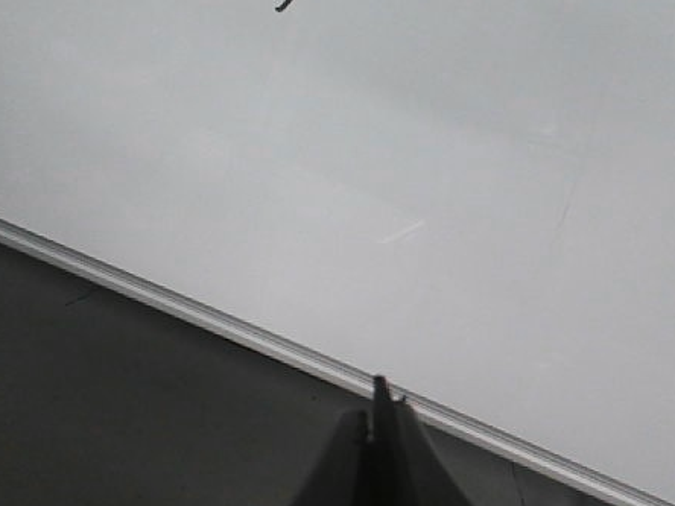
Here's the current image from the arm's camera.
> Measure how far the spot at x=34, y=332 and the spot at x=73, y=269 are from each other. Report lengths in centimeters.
76.9
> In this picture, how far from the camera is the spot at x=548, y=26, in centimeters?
33.4
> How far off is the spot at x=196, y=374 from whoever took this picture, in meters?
1.171
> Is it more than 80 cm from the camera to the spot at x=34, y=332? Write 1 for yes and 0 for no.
1
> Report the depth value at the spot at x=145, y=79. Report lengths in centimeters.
41.5
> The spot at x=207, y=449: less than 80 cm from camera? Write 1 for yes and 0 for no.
0
